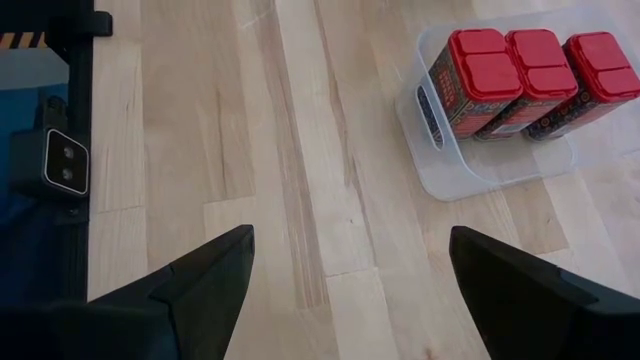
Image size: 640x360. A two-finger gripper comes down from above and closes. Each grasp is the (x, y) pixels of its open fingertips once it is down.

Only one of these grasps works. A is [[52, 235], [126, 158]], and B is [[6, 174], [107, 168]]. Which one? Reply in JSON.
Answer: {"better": "B", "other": "slips"}

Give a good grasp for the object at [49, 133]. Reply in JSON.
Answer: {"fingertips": [[34, 220], [79, 125]]}

